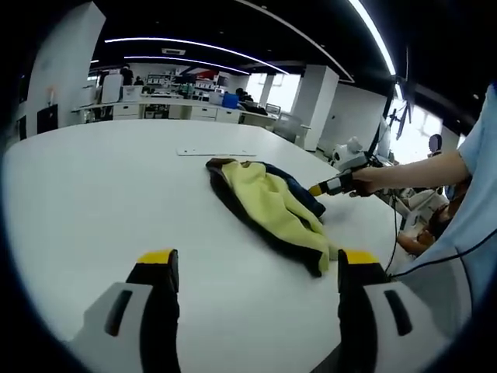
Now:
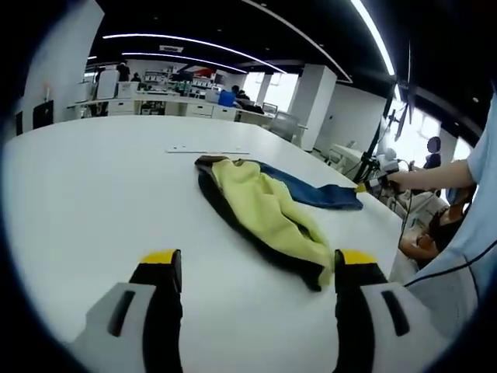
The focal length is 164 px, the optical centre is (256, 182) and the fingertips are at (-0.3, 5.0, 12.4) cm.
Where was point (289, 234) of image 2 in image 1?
[292, 226]
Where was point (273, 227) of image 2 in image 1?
[279, 220]
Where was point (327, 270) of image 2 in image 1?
[325, 256]
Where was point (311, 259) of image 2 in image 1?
[312, 247]
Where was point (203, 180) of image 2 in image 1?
[214, 181]
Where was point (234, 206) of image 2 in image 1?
[244, 203]
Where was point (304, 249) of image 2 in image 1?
[306, 238]
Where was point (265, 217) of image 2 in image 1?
[272, 213]
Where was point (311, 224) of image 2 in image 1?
[311, 217]
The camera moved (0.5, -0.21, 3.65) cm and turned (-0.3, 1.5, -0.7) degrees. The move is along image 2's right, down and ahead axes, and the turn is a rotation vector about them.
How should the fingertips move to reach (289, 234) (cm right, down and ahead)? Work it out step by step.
Same point in image 1: (292, 226)
Lens distortion: small
With the camera's turn undone = (292, 226) rotated by (0.3, -1.5, 0.7) degrees = (287, 225)
Disparity in y = 225 - 234 = -9 px, too small to triangulate
Estimated depth: about 21.2 cm
Right of the camera: about 4.5 cm
Down from the camera: about 7.0 cm
Offset = (right, down, depth) - fingertips = (4.5, 7.0, 21.2) - (-0.3, 5.0, 12.4) = (4.8, 2.0, 8.8) cm
Between the fingers? no
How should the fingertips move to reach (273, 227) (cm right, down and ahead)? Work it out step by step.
Same point in image 1: (279, 220)
Lens distortion: small
With the camera's turn undone = (279, 220) rotated by (0.3, -1.5, 0.7) degrees = (274, 219)
Disparity in y = 219 - 227 = -8 px, too small to triangulate
Estimated depth: about 22.4 cm
Right of the camera: about 2.5 cm
Down from the camera: about 6.3 cm
Offset = (right, down, depth) - fingertips = (2.5, 6.3, 22.4) - (-0.3, 5.0, 12.4) = (2.8, 1.3, 10.0) cm
Between the fingers? no
